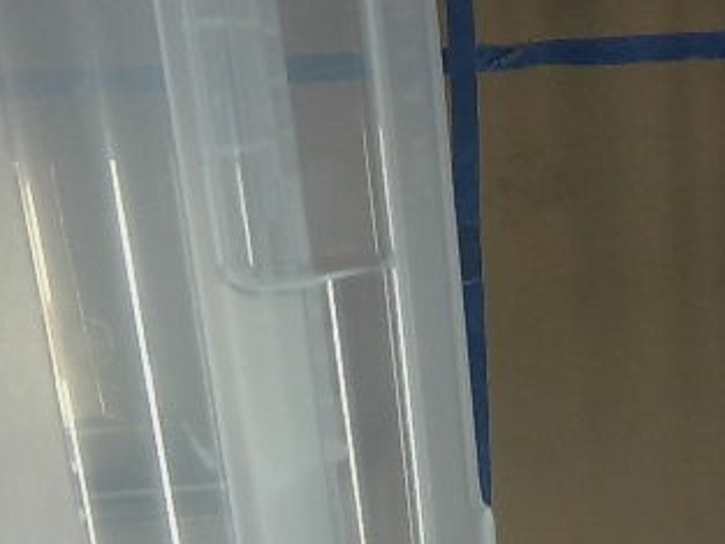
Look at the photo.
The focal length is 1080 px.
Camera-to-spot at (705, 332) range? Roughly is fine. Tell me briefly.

42 centimeters from the camera.

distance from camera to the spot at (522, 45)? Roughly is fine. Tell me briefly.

I'd estimate 41 centimeters.

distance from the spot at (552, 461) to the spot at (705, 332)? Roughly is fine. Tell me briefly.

Approximately 8 centimeters.

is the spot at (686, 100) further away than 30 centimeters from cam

Yep.

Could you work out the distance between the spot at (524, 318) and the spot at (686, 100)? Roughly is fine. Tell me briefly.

It's about 10 centimeters.

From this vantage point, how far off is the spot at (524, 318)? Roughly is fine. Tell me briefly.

Roughly 42 centimeters.

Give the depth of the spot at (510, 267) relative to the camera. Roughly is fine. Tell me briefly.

42 centimeters, roughly.

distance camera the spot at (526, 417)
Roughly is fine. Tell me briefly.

The spot at (526, 417) sits about 43 centimeters away.

